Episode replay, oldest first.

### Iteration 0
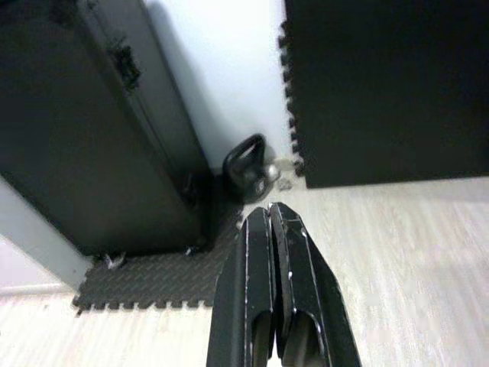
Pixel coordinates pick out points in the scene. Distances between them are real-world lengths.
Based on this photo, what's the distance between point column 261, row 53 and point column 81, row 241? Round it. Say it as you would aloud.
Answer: Eighty-two centimetres
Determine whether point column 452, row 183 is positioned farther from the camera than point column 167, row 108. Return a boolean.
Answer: True

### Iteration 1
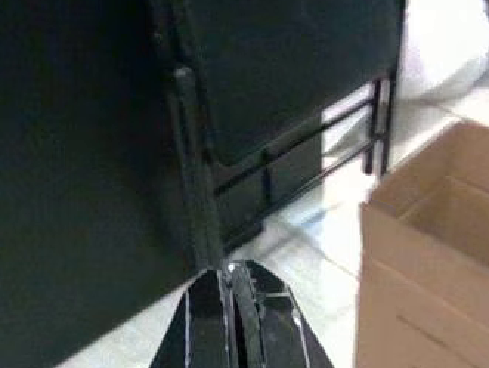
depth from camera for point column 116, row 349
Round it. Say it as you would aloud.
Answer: One hundred one centimetres
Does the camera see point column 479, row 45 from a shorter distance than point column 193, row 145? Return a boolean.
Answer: False
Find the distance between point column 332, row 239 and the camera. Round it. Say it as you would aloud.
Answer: One hundred sixteen centimetres
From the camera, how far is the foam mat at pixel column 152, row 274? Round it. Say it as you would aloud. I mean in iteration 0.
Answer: One hundred two centimetres
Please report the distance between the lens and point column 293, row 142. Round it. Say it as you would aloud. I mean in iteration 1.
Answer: One hundred two centimetres
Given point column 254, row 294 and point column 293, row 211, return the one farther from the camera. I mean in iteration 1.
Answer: Point column 293, row 211
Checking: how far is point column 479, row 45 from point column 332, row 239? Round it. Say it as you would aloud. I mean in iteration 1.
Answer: Fifty-three centimetres
